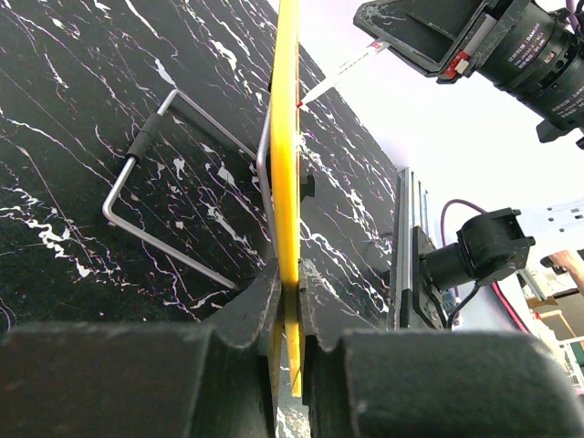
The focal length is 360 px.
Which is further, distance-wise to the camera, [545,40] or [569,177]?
[569,177]

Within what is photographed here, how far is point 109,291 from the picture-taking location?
0.20m

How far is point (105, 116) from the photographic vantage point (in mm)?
253

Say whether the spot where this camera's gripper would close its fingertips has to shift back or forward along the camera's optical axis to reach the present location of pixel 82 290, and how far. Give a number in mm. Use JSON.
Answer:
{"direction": "forward", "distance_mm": 42}

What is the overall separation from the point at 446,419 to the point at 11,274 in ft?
0.68

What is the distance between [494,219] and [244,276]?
364mm

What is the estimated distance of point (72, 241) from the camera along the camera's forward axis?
0.20 metres

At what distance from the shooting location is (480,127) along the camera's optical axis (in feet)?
2.34

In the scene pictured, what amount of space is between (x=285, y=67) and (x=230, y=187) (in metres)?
0.23

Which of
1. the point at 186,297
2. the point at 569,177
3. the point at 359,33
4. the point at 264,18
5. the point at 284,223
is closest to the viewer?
the point at 284,223

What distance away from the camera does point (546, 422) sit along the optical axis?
29mm

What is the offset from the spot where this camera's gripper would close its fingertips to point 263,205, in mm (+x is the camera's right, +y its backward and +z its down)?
(-27, -195, -35)

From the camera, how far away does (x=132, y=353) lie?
0.107ft

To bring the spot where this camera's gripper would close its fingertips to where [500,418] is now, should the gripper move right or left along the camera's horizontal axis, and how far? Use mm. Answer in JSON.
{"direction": "right", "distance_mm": 19}

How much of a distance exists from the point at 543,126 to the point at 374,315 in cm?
25.1

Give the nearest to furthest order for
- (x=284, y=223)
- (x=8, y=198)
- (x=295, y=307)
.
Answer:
(x=284, y=223) → (x=295, y=307) → (x=8, y=198)

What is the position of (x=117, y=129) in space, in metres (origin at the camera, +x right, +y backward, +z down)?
(-0.128, -0.256, -0.068)

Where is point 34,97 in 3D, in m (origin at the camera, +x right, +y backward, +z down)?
(-0.162, -0.220, -0.078)

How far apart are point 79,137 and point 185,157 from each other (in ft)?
0.27

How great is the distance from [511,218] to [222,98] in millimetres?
394

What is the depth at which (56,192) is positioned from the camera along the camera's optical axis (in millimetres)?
204

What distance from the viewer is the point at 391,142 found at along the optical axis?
769 mm

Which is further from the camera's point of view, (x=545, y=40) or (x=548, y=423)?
(x=545, y=40)

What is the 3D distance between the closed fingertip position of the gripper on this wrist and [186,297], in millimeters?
116

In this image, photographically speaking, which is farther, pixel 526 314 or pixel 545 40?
pixel 526 314

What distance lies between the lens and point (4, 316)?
16.2cm

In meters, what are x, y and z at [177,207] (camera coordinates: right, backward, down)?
(-0.086, -0.265, -0.011)
